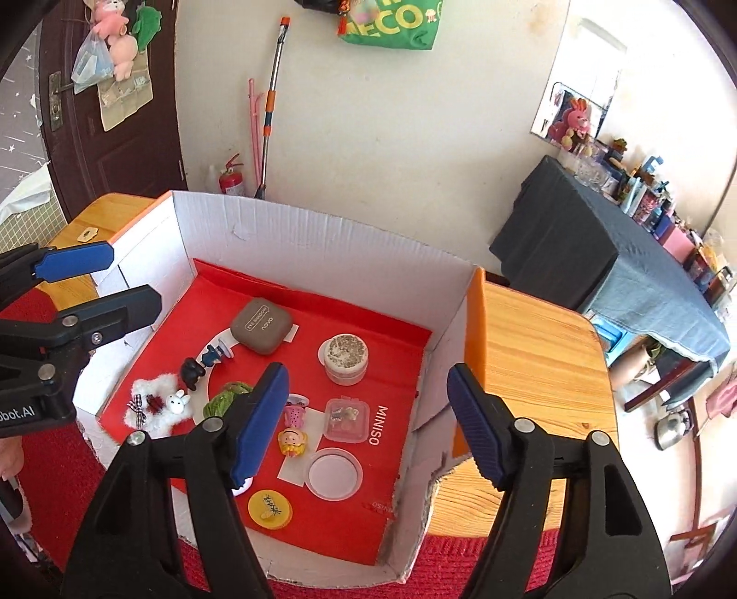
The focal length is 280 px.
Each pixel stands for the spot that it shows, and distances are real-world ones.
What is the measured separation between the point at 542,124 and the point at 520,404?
1.100 metres

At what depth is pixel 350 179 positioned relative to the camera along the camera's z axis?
122.9 centimetres

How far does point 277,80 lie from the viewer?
0.921 metres

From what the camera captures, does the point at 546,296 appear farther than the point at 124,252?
Yes

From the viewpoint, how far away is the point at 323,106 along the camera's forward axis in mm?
991

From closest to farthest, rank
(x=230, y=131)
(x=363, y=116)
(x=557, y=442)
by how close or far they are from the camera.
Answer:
(x=557, y=442) → (x=363, y=116) → (x=230, y=131)

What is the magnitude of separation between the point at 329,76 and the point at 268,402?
3.980ft

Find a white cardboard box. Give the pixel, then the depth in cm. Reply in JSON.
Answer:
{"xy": [322, 230], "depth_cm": 20.9}

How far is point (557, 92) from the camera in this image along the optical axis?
2.253ft

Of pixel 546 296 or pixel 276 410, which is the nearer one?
pixel 276 410

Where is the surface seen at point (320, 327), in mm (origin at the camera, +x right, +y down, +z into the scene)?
(-42, 31, 259)

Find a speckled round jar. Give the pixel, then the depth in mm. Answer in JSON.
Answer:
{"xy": [346, 357], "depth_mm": 209}

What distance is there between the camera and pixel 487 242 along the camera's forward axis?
128.9 centimetres

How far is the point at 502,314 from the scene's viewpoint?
1.038 ft

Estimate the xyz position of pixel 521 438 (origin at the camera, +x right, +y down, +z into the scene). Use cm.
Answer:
(4.3, 4.0, 6.3)

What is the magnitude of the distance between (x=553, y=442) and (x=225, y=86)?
154.2 cm

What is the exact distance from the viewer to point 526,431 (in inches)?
2.58

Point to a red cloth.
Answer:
(451, 562)

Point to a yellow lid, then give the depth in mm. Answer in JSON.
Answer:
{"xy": [271, 509], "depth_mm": 137}

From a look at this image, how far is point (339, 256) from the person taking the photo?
0.725 ft

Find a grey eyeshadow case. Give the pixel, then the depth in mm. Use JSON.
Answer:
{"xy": [262, 327], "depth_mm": 230}

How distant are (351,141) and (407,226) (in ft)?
1.618

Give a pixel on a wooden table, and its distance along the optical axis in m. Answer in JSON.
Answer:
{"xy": [529, 346], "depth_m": 0.288}
